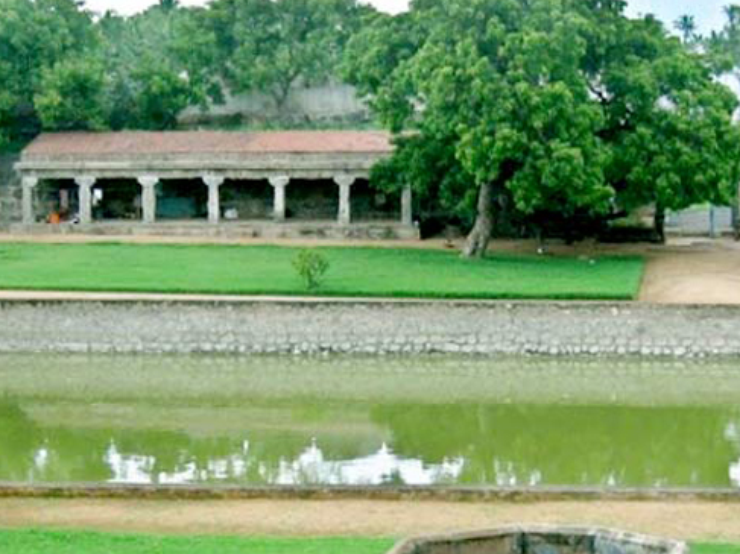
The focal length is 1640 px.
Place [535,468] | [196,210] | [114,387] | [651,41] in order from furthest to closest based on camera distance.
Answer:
1. [196,210]
2. [651,41]
3. [114,387]
4. [535,468]

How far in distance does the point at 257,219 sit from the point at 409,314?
1667 cm

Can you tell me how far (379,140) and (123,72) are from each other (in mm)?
10644

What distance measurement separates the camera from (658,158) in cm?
3646

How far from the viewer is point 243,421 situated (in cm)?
2512

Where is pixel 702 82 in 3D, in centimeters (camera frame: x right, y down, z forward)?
(760, -443, 3813)

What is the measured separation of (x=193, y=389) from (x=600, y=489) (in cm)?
1277

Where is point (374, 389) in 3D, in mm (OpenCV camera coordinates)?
(77, 1897, 27708)

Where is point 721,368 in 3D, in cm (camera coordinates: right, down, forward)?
(628, 164, 2960)

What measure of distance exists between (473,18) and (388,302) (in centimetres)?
953

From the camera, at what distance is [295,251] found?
40.5 meters

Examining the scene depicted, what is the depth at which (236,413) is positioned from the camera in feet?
84.6

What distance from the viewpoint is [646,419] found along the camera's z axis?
25.2m

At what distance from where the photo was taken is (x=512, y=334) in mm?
30352

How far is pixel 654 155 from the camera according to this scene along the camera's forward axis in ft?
121

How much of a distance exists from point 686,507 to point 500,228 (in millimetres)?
27161

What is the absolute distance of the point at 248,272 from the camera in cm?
3595

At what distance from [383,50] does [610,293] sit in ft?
35.0

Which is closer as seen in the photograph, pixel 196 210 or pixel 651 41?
pixel 651 41

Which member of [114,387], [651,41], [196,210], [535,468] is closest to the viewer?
[535,468]

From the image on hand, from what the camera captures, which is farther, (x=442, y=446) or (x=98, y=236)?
(x=98, y=236)

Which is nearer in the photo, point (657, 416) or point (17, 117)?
point (657, 416)

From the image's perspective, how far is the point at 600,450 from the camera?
75.0 feet
